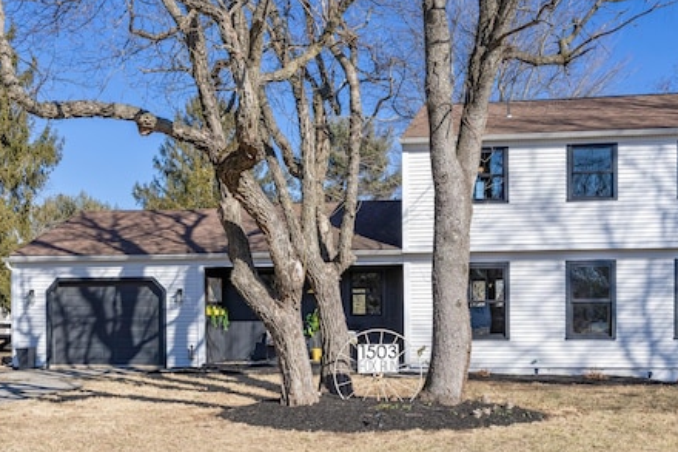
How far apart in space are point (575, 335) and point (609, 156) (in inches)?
143

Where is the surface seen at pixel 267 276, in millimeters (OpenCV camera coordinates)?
(-1656, 1185, 18539)

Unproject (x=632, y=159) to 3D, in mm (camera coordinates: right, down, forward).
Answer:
(5786, -1308, 15196)

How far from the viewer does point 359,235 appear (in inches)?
688

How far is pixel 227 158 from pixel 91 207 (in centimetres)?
3584

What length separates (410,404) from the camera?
33.4 ft

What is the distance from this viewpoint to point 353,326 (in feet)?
59.9

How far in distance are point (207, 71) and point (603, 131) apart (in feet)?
27.6

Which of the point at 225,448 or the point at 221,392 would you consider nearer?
the point at 225,448

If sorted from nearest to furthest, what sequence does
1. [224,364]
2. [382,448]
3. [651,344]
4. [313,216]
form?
[382,448]
[313,216]
[651,344]
[224,364]

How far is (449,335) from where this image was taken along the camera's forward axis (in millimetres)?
10284

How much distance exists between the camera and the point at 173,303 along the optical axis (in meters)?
17.9

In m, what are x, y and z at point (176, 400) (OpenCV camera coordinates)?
(-2.49, 2.68, 12.33)

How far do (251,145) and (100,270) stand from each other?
1085 centimetres

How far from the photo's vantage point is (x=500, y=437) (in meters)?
8.57

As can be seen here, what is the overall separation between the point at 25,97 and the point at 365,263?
8926 mm

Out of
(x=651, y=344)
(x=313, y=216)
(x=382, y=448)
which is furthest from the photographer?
(x=651, y=344)

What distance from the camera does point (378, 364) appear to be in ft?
37.2

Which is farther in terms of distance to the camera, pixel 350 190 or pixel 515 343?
pixel 515 343

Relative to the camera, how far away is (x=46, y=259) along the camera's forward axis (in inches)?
719

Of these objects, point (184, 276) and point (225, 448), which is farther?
point (184, 276)

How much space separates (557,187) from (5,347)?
1537cm

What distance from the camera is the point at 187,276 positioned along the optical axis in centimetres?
1791
